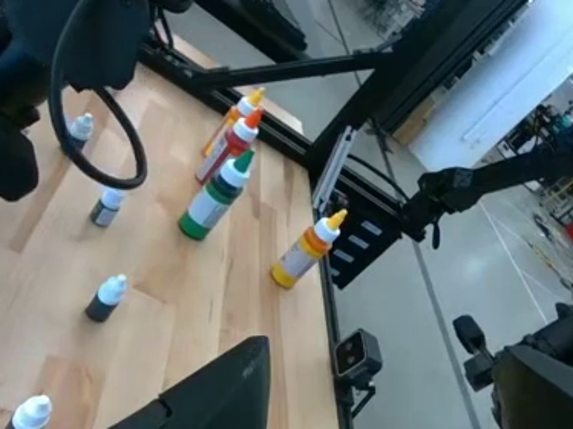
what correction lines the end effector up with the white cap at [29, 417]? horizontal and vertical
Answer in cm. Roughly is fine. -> left by 19, down by 12
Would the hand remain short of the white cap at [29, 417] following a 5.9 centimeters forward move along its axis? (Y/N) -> Y.
